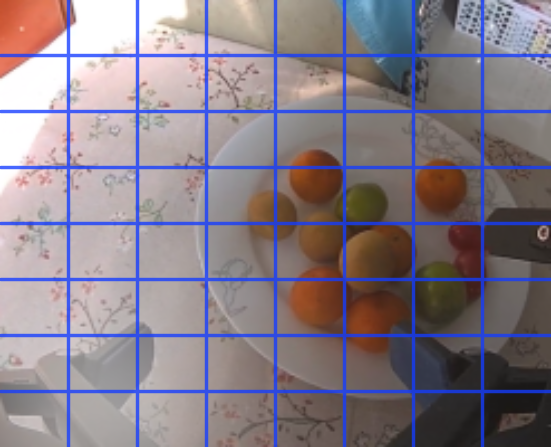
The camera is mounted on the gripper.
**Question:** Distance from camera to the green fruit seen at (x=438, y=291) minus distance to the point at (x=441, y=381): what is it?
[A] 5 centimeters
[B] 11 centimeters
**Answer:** B

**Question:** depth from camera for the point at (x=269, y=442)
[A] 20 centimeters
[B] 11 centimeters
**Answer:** A

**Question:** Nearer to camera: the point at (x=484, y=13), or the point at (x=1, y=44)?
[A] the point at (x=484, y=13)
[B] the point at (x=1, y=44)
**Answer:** B

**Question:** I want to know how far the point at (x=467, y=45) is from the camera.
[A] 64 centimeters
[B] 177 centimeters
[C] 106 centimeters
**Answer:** C

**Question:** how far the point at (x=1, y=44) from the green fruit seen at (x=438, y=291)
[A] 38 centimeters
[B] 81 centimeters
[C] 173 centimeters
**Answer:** A

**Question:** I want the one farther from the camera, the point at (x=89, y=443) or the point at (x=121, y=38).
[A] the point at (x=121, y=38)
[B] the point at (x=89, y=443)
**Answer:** A

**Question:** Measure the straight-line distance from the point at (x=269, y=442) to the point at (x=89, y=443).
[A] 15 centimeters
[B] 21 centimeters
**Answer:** A

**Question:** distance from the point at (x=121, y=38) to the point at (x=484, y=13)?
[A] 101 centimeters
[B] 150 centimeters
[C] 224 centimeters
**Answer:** A

